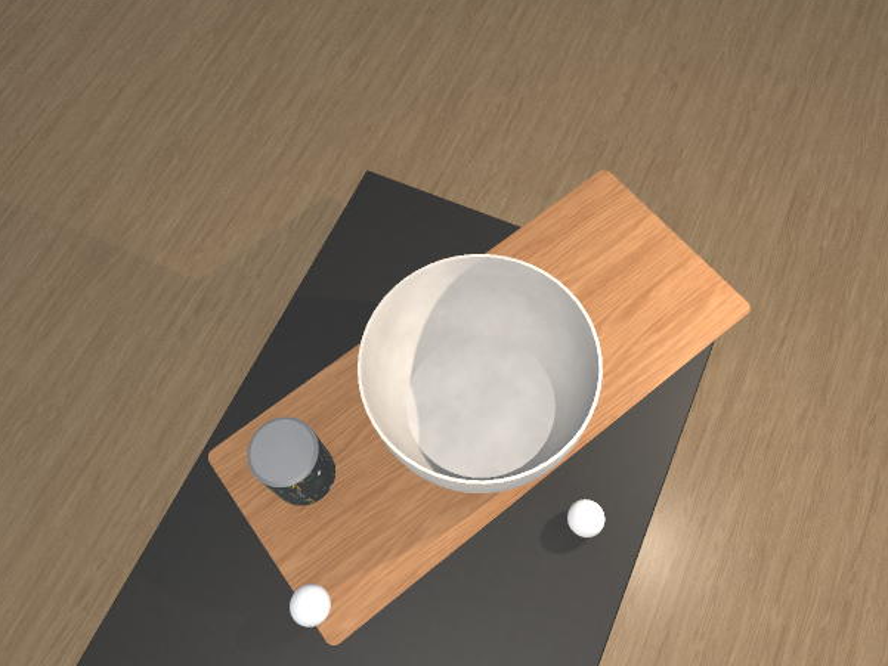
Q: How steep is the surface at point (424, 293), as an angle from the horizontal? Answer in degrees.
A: 84
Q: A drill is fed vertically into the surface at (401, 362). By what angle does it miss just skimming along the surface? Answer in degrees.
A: 24
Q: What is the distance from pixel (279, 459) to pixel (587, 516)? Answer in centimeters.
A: 32.7
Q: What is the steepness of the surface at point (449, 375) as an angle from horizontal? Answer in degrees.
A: 0
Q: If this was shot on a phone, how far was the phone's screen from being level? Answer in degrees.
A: 23
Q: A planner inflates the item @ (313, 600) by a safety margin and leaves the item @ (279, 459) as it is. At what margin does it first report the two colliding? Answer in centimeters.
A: 8.7
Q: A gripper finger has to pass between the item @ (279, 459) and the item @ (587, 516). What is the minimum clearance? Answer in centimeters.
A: 26.4
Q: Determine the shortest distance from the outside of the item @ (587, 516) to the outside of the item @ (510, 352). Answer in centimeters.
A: 5.0
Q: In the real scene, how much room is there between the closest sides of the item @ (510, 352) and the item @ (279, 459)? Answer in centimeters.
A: 5.9
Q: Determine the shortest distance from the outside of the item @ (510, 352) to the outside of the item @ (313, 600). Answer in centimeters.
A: 15.6
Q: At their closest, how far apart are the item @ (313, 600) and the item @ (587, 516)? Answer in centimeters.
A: 26.7
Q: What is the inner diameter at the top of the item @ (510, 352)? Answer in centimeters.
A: 24.1
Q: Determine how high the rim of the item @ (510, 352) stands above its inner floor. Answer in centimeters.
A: 14.1
